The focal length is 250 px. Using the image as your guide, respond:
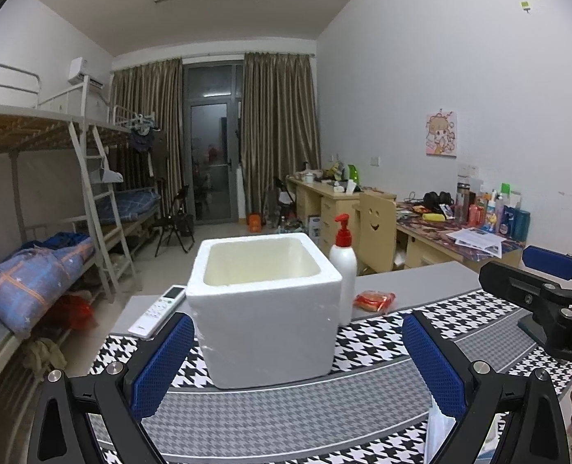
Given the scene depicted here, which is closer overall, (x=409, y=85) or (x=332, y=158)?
(x=409, y=85)

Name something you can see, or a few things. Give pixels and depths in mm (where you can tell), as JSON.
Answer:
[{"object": "tabletop", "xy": [418, 278], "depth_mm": 582}, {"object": "white pump bottle", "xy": [346, 271]}, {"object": "white foam box", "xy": [265, 311], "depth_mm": 262}, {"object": "white remote", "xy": [157, 310], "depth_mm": 438}, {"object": "small red packet", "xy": [374, 300], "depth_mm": 463}]

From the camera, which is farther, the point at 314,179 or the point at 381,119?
the point at 314,179

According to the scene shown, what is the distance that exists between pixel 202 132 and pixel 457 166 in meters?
3.502

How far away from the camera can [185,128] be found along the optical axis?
345.5 cm

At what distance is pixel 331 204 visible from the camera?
1998 mm

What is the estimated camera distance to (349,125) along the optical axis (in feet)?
8.847

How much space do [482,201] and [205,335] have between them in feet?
4.581

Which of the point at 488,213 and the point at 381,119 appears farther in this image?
the point at 381,119

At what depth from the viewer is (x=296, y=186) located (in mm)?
3379

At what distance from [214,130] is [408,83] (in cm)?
294.1

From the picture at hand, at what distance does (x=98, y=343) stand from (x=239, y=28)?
162.57 inches

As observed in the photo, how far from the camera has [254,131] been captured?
354.9 centimetres

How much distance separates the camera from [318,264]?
0.311 meters

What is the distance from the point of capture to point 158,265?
2.448 meters

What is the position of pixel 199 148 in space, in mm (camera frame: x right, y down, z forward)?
(-1353, -1311, 3637)

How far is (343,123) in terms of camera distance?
284.0 centimetres

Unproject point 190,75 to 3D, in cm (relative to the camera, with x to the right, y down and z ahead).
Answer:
(-153.4, -248.5, 324.6)
